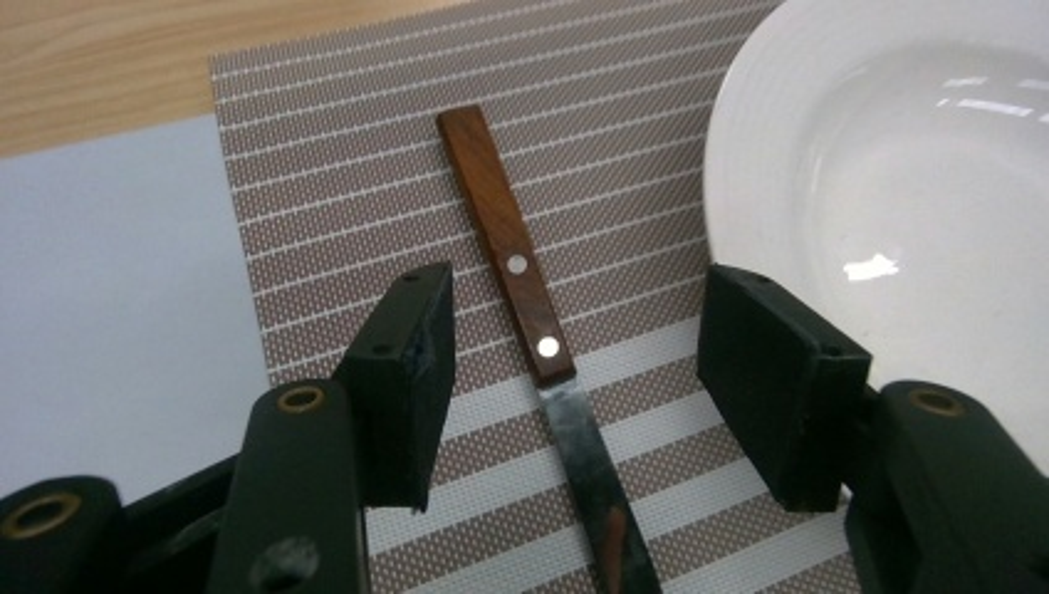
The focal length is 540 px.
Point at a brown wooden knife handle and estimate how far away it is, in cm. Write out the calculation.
Pixel: (471, 149)
Opposite edges: (456, 110), (559, 381)
Size in pixels = sqrt((559 - 456)^2 + (381 - 110)^2) = 290 px
Actual size: about 9.8 cm
Depth = focal length * actual size / size in pixels = 540 * 9.8 / 290 = 18.2 cm
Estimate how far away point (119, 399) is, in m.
0.158
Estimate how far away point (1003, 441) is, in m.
0.063
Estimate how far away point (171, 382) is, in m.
0.160
